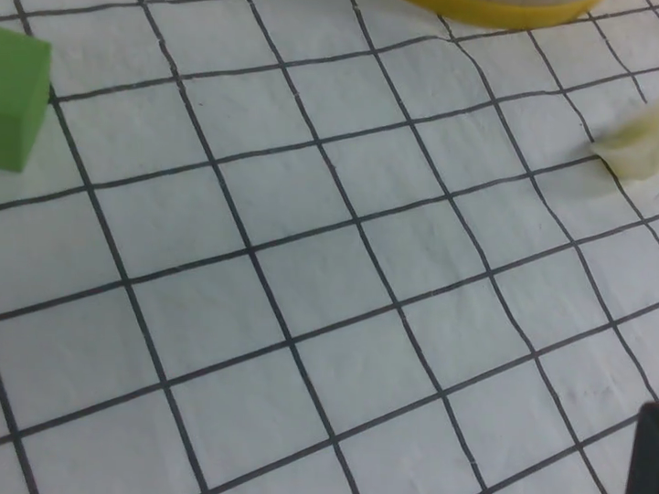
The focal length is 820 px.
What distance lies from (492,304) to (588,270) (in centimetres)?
5.9

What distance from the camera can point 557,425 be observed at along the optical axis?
0.331 meters

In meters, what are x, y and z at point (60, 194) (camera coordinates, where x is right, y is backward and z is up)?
(-0.098, -0.307, 0.019)

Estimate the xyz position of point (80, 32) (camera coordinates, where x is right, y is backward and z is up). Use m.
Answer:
(-0.101, -0.345, 0.088)

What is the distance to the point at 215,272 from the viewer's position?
0.313 metres

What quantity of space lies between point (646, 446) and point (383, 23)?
330mm

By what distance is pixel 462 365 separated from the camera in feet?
1.081

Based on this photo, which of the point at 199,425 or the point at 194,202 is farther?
the point at 194,202

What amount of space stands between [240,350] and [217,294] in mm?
23

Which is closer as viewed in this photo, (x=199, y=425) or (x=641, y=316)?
(x=199, y=425)

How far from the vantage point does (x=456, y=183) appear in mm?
377

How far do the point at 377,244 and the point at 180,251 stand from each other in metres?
0.082

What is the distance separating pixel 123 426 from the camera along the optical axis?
0.274 m

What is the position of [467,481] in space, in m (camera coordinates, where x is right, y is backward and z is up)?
(0.052, -0.306, -0.088)

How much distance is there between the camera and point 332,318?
0.320 meters

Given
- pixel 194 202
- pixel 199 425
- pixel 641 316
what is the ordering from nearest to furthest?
1. pixel 199 425
2. pixel 194 202
3. pixel 641 316

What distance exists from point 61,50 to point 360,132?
0.128m

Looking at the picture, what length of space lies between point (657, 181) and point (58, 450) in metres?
0.319

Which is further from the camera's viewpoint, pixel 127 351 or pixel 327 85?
pixel 327 85

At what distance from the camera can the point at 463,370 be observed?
329 millimetres

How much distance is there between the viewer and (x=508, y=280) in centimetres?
35.9

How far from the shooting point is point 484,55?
16.71 inches

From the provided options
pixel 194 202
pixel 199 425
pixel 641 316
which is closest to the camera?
pixel 199 425
